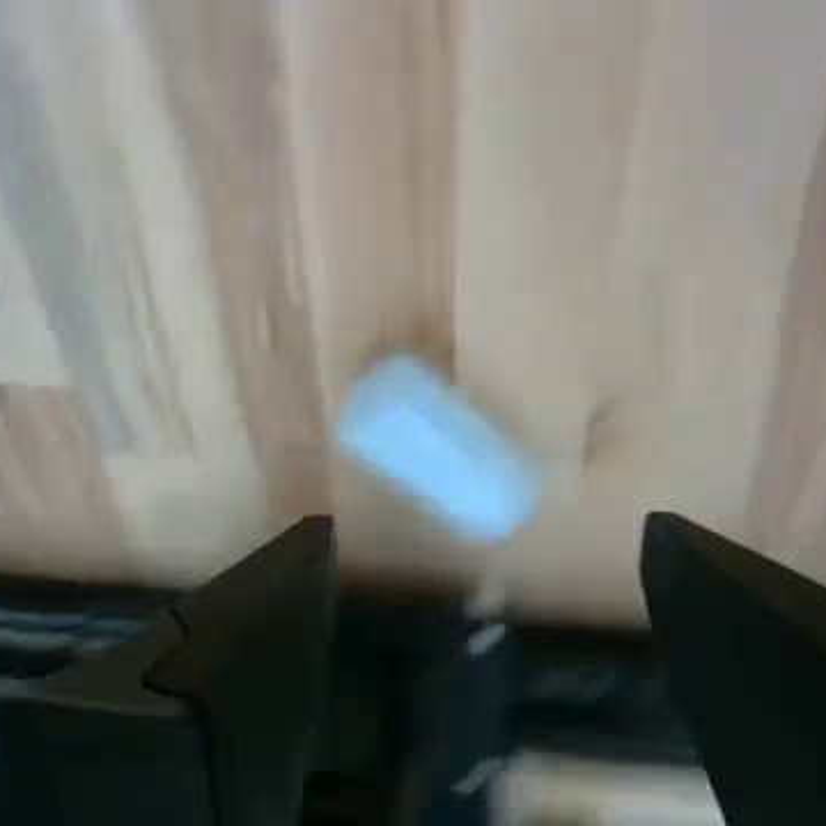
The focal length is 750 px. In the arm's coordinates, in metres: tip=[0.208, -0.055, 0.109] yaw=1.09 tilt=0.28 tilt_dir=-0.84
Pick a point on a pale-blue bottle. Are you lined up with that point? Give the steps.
Pale-blue bottle: at (437, 448)
Going straight down, the gripper lands at: (499, 239)
Error right in the picture ≈ -0.016 m
Error up in the picture ≈ -0.059 m
Picture right, in the arm's axes = (cos(yaw), sin(yaw)) = (cos(1.09), sin(1.09)) = (0.462, 0.887)
Picture up, in the arm's axes = (-sin(yaw), cos(yaw)) = (-0.887, 0.462)
Move = error right × picture right + error up × picture up = -0.016 × (0.462, 0.887) + (-0.059) × (-0.887, 0.462) = (0.045, -0.041) m
Target = tip + move = (0.208, -0.055) + (0.045, -0.041) = (0.253, -0.096) m
Length of the move = √(0.045² + (-0.041)²) = 0.061 m
Lined up (within 0.02 m)? 0.061 ≥ 0.02, so no
